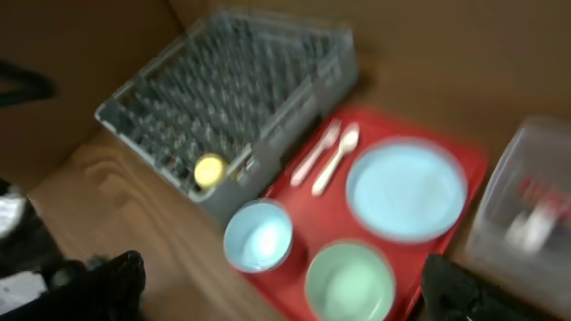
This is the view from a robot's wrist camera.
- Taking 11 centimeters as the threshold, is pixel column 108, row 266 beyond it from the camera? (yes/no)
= no
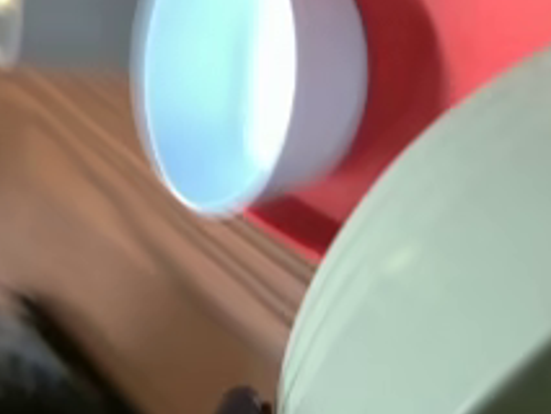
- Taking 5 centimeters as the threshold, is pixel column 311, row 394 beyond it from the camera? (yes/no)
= yes
